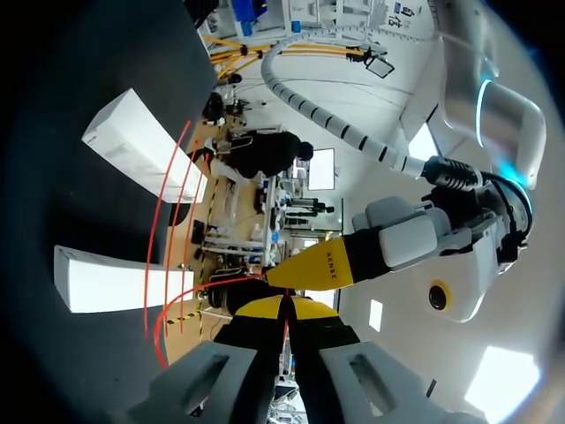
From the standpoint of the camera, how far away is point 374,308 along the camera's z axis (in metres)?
3.157

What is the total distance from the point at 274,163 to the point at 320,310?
69.73 inches

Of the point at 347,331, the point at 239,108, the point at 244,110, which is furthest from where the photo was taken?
the point at 244,110

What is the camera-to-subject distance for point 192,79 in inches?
14.90

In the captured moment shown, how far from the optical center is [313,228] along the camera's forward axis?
5.906 metres

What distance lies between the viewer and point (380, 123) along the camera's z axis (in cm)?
263.5

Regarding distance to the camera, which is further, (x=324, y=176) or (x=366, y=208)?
(x=324, y=176)

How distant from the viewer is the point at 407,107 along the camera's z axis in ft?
6.843

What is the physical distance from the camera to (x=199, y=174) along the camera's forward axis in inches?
14.11

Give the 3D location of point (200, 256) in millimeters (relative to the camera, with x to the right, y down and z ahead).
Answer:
(-948, 442, 1858)

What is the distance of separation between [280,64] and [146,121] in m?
2.339

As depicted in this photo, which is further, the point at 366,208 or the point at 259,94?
the point at 259,94

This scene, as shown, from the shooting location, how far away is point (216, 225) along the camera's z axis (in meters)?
2.234

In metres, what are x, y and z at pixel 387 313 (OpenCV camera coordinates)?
(1.754, 1.683, 2.575)

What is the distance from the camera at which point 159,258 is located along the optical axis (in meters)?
0.360

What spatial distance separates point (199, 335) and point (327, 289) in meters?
2.279

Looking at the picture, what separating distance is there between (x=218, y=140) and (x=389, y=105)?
2.571 m

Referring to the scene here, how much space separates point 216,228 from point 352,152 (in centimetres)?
307.6

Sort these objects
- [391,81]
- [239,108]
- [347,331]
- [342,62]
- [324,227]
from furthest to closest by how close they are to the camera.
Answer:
[324,227]
[239,108]
[391,81]
[342,62]
[347,331]

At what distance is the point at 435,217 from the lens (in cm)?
9.5

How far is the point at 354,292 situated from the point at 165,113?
5258mm

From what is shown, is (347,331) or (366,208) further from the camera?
(366,208)

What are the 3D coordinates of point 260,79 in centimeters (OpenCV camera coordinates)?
(-35.5, -183.7, 200.3)
